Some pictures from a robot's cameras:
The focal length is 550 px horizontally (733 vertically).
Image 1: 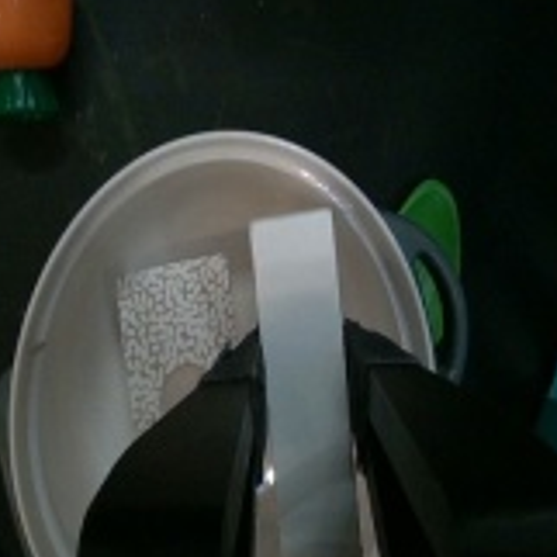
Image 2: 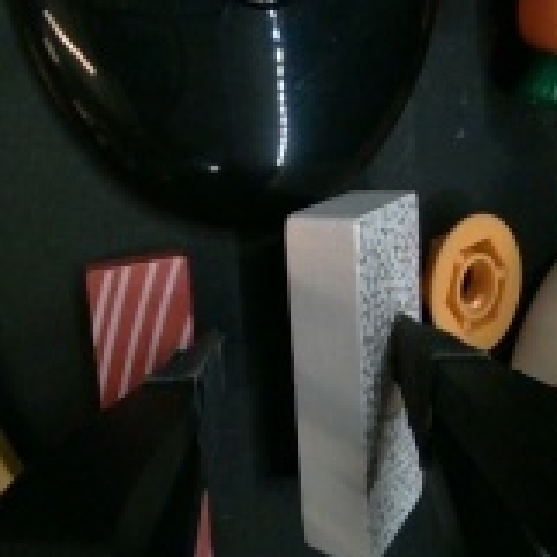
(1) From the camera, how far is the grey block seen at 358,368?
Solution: 12.8 cm
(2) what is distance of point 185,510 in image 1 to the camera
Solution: 7.5 cm
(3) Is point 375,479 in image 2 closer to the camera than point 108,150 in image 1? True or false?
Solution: true
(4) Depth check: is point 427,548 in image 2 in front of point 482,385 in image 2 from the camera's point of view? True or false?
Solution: false
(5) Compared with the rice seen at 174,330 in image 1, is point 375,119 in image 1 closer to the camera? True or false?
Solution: false
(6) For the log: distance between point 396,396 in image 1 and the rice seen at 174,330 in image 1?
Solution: 8.5 cm
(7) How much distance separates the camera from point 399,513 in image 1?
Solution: 11.3 cm
